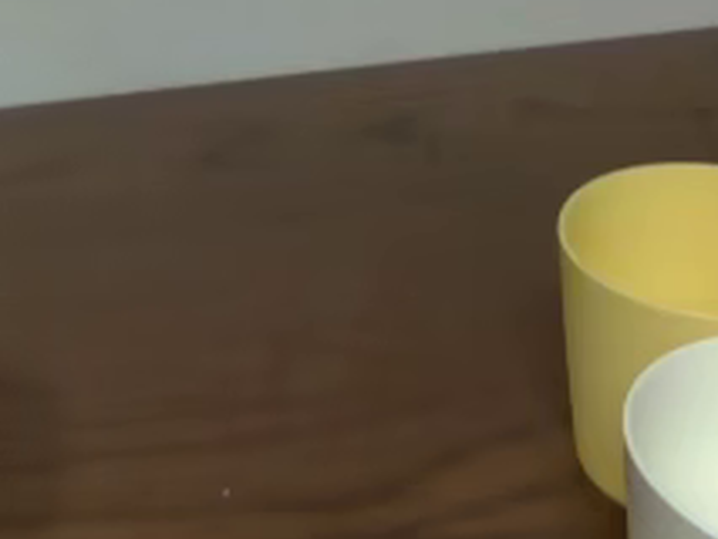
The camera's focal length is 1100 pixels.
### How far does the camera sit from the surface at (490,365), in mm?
390

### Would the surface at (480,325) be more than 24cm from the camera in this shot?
Yes.

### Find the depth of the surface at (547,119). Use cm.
54.6

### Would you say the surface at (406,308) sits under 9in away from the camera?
No.

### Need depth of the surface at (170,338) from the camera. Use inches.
16.1

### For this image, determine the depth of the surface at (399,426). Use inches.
14.4

